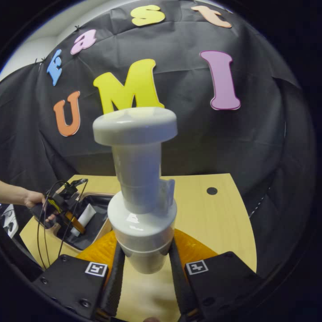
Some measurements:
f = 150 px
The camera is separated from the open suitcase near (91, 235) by 0.49 m.
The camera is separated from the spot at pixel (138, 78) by 0.58 m.
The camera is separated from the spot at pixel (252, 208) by 0.85 m.
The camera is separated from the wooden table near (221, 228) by 0.45 m.
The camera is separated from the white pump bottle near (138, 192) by 0.07 m.
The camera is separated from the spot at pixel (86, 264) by 0.06 m.
